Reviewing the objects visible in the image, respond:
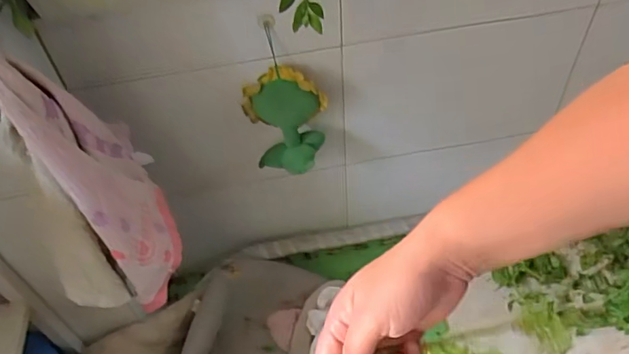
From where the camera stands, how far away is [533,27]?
0.997 meters

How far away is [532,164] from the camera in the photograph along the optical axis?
12.92 inches

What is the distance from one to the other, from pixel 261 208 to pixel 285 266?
147 millimetres

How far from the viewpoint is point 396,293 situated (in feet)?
1.061

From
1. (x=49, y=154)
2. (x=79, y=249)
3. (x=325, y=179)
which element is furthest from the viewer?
(x=325, y=179)

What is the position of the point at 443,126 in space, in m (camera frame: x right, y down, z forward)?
(0.274, -0.107, 1.144)

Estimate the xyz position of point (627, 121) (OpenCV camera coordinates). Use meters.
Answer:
(0.176, -0.031, 0.302)

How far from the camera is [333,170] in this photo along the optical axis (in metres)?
1.189

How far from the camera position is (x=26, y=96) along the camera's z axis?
0.641 meters

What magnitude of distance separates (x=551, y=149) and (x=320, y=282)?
973 millimetres

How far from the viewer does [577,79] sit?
110.8 centimetres

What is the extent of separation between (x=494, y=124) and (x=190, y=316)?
754 millimetres

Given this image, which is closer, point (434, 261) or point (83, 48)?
point (434, 261)

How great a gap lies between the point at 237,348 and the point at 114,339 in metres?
0.247

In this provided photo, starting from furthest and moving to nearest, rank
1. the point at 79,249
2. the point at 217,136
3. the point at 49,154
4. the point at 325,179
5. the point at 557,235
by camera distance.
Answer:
the point at 325,179 → the point at 217,136 → the point at 79,249 → the point at 49,154 → the point at 557,235

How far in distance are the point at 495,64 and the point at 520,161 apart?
2.571 ft

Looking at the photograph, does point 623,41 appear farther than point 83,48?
Yes

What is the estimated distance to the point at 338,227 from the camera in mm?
1331

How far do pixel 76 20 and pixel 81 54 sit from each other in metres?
0.069

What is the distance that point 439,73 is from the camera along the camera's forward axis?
1037mm

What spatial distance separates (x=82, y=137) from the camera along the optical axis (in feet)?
2.356

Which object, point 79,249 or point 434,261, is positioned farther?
point 79,249

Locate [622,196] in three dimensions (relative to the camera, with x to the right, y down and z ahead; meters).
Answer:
(0.179, 0.011, 0.312)
